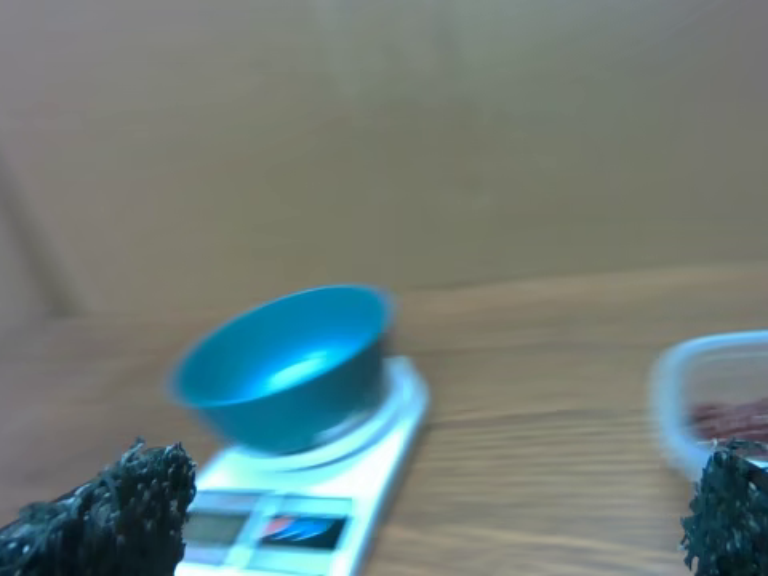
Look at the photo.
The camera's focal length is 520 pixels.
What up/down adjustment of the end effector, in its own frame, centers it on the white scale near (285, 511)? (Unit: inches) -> Down by 8.2 in.
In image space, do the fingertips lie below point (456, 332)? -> Yes.
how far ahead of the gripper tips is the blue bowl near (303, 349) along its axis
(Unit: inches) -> 13.0 in.
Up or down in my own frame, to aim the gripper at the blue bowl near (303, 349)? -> Down.
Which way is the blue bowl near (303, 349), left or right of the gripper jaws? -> Left.
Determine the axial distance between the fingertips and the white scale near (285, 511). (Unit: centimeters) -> 17.9 cm.
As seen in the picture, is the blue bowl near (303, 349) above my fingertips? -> Yes.
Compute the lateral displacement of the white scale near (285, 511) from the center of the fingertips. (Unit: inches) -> Left by 4.4 in.
